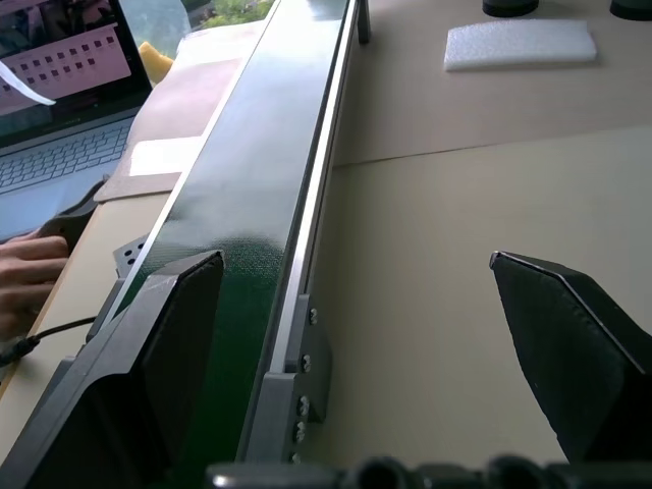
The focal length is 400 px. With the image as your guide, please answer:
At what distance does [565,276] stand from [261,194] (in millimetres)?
170

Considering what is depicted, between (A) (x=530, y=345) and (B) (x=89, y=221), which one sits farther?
(B) (x=89, y=221)

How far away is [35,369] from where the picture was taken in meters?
0.263

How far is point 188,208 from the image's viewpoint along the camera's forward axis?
23.2cm

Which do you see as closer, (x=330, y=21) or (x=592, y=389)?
(x=592, y=389)

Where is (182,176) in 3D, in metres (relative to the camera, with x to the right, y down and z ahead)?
(-0.091, -0.044, 0.255)

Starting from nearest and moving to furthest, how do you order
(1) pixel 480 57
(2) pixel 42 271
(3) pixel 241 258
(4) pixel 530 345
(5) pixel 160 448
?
(5) pixel 160 448 < (4) pixel 530 345 < (3) pixel 241 258 < (2) pixel 42 271 < (1) pixel 480 57

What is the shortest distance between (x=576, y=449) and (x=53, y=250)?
372 mm

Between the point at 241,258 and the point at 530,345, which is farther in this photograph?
the point at 241,258

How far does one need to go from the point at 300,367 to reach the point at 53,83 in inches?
22.83

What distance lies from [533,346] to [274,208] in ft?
0.497

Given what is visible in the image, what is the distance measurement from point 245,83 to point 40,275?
8.70 inches

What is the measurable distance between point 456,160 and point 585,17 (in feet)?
0.790

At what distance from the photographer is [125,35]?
0.495 metres

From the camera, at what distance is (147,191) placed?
1.164ft

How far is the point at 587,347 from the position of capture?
6.8cm

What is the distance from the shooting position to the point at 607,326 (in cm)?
6.6

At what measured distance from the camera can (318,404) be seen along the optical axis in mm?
190

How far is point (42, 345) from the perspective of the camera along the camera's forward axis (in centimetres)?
27.3

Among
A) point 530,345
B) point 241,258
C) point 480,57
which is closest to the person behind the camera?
point 530,345

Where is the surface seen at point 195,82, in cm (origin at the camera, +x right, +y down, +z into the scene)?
(-15.7, -19.8, 47.9)

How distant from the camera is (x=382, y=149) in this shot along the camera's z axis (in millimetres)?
334

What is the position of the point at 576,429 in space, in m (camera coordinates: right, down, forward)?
(0.045, 0.033, 0.071)
